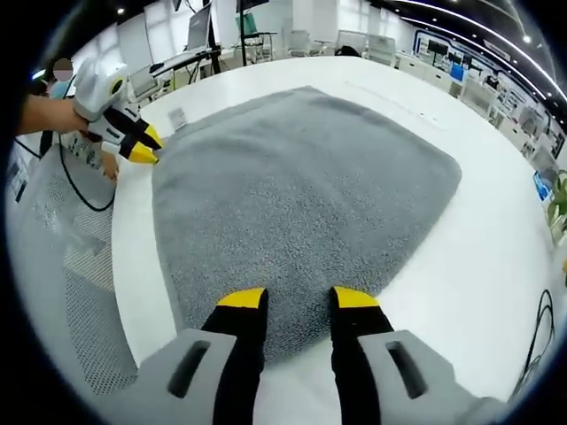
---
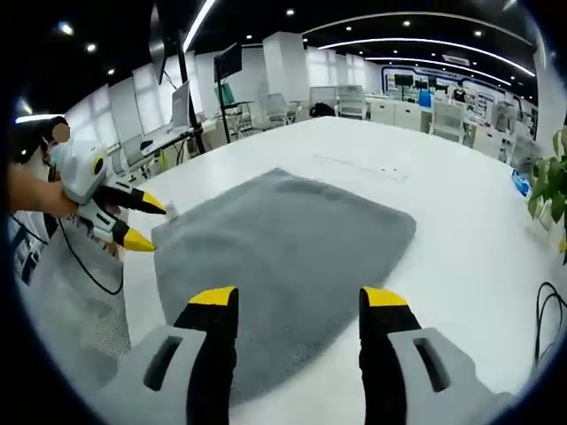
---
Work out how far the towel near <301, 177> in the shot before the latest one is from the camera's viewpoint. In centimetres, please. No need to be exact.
Its depth is about 19 cm.
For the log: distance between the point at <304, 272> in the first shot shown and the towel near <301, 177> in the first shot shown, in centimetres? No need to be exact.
Roughly 10 cm.
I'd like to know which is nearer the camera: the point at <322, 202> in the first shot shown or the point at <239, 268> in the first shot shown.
The point at <239, 268> in the first shot shown is closer.
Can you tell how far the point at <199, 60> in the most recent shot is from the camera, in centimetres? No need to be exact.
Roughly 311 cm.
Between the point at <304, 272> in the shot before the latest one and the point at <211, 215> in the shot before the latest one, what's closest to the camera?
The point at <304, 272> in the shot before the latest one, it seems.
